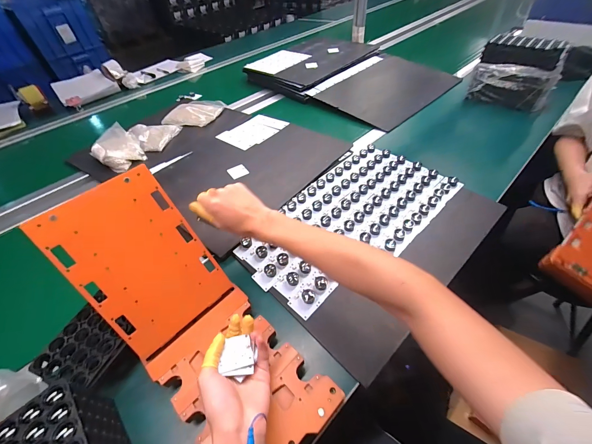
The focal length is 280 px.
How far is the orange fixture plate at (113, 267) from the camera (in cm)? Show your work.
Endpoints: (51, 209), (175, 346)
Physical size: about 26.5 cm
Size in pixels = sqrt((175 - 51)^2 + (346 - 209)^2) = 185 px
Distance = focal length * physical size / size in pixels = 280 * 26.5 / 185 = 40.1 cm
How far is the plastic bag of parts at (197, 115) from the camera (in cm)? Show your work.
Endpoints: (161, 122), (225, 104)
Physical size: about 23.4 cm
Size in pixels = sqrt((225 - 161)^2 + (122 - 104)^2) = 66 px
Distance = focal length * physical size / size in pixels = 280 * 23.4 / 66 = 99.3 cm
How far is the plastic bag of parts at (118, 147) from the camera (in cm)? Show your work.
Endpoints: (107, 128), (144, 160)
Physical size: about 14.5 cm
Size in pixels = sqrt((144 - 107)^2 + (160 - 128)^2) = 49 px
Distance = focal length * physical size / size in pixels = 280 * 14.5 / 49 = 82.9 cm
